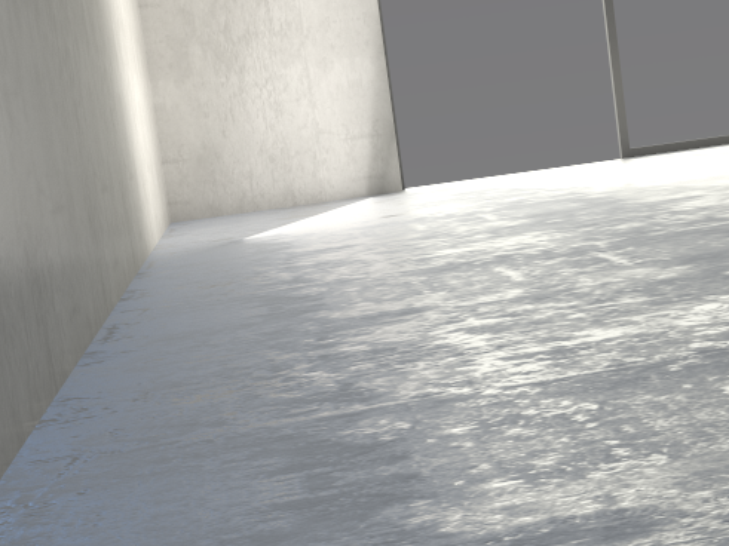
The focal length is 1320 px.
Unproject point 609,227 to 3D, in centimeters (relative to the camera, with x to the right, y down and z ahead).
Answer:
(72, -13, 385)

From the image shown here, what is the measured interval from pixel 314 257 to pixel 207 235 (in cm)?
159

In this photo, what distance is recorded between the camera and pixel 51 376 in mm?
2357

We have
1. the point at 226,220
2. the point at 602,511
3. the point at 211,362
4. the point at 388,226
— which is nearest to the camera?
the point at 602,511

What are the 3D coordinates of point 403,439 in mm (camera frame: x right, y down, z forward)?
(51, 216, 1712)

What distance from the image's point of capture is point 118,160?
4.28 m

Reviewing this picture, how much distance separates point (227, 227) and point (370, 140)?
1210mm

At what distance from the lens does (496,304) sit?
2706 mm

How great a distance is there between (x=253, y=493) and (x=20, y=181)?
97 cm

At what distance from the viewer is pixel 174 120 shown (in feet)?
22.1

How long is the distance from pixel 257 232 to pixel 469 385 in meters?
3.53

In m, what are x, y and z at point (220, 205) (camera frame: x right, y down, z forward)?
(-0.73, -0.35, 6.80)

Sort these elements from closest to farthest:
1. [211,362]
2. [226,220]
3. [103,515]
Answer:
[103,515], [211,362], [226,220]

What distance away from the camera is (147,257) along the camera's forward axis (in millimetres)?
4948

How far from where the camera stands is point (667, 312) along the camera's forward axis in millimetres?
2350

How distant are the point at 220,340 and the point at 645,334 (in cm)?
95

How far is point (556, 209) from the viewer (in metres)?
4.65

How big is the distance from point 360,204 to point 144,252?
171cm

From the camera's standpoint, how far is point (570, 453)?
1535 millimetres

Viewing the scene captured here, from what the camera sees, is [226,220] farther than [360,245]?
Yes

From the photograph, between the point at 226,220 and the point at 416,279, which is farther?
the point at 226,220

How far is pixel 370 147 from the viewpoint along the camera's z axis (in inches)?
269
